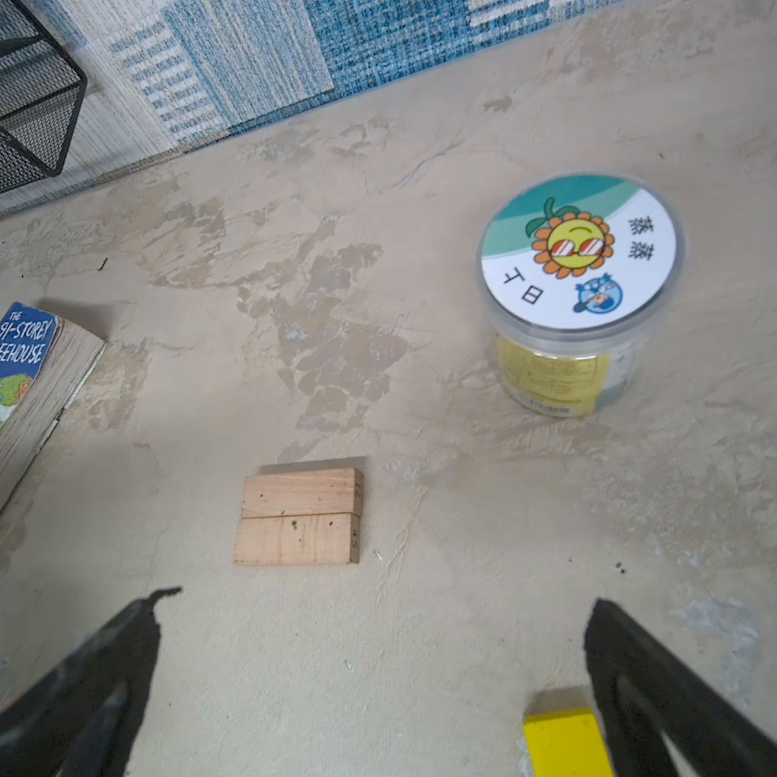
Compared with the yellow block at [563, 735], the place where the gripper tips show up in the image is higher.
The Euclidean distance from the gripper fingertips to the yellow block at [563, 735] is 14.6 cm.
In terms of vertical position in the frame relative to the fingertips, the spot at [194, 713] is further down.
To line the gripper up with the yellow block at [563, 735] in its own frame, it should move 8.0 cm right and 11.6 cm down.
